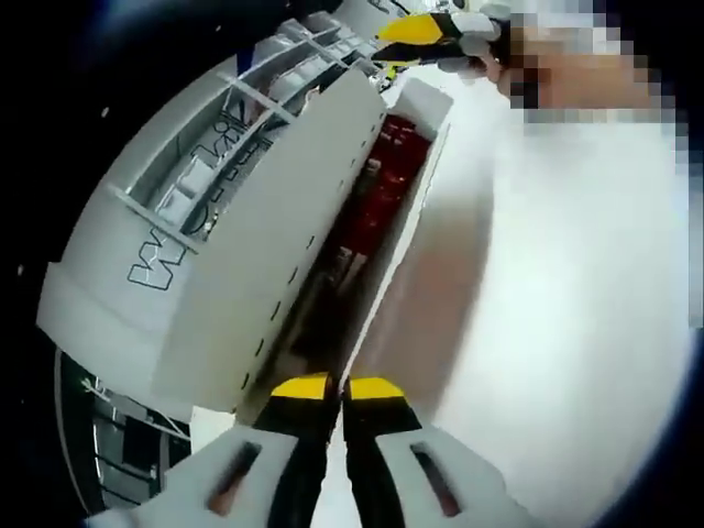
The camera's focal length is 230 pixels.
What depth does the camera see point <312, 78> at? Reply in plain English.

Depth: 2096 mm.

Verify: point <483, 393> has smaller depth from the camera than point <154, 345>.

yes

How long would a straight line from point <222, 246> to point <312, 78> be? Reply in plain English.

About 3019 mm, straight-line.

